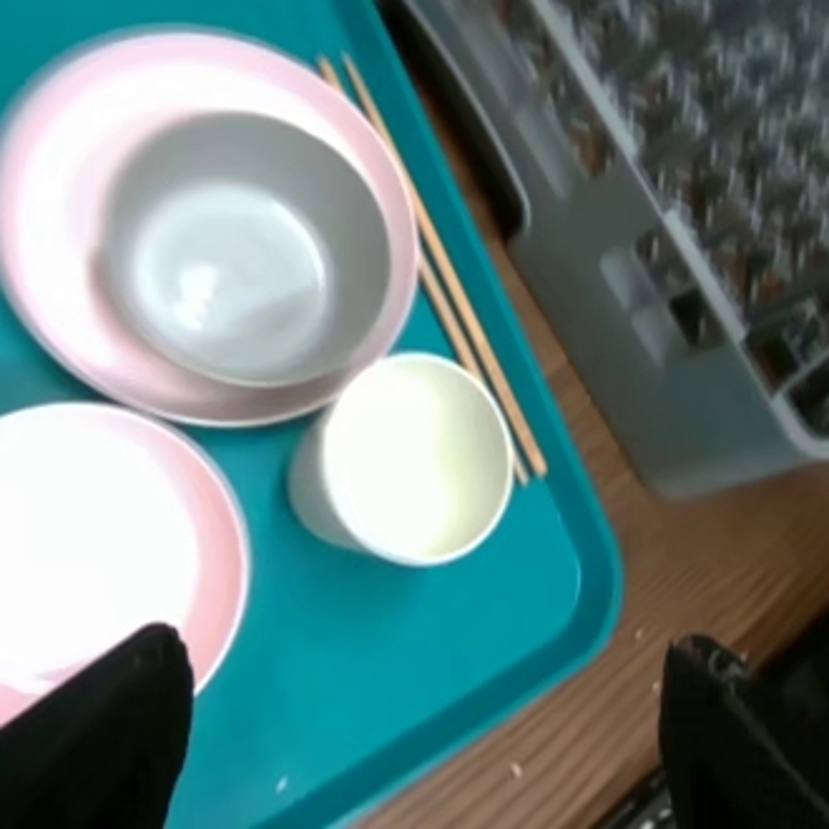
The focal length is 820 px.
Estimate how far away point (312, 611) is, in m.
0.354
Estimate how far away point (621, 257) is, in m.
0.389
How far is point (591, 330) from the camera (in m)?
0.424
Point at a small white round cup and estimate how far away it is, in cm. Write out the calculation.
Location: (403, 460)
Opposite edges: (376, 554), (442, 356)
Span in the image = sqrt((442 - 376)^2 + (554 - 356)^2) = 209 px
True span ≈ 7.7 cm
Depth = focal length * true span / span in the image = 820 * 7.7 / 209 = 30.2 cm
